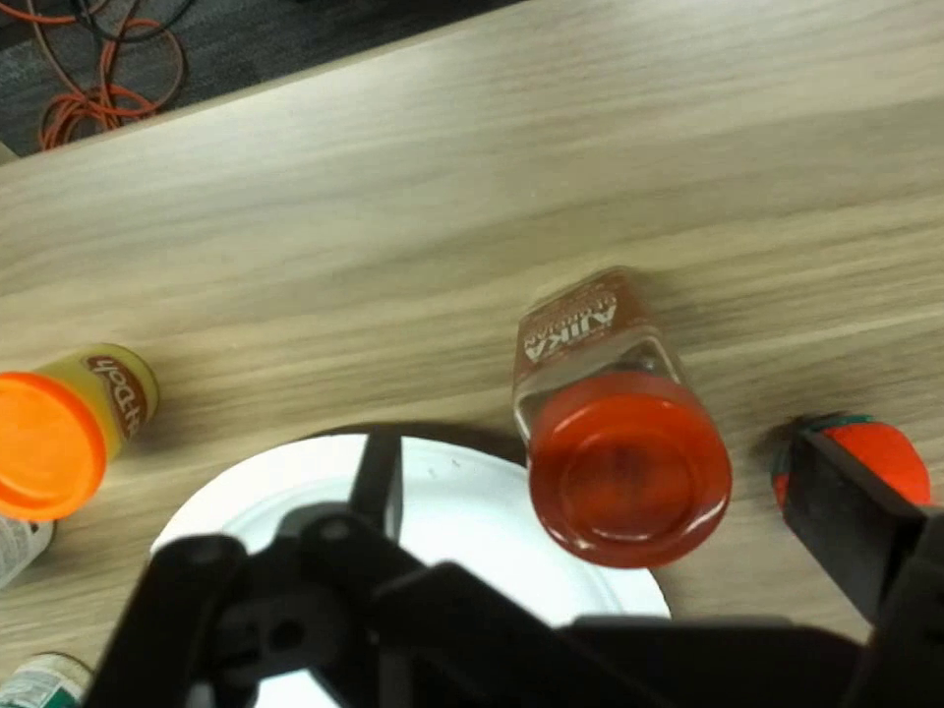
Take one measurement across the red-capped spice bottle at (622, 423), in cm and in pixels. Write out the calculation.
Real span ≈ 3.9 cm
Endpoints: (529, 470), (689, 390)
Span in pixels = √((689 - 529)² + (470 - 390)²) = 179 px
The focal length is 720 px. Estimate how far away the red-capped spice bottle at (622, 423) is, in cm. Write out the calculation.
Depth = focal length · real span / span in pixels = 720 · 3.9 / 179 = 15.7 cm
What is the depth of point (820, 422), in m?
0.240
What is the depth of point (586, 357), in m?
0.182
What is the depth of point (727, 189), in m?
0.234
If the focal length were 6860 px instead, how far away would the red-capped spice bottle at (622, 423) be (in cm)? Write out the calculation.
Depth = focal length · real span / span in pixels = 6860 · 3.9 / 179 = 149.5 cm
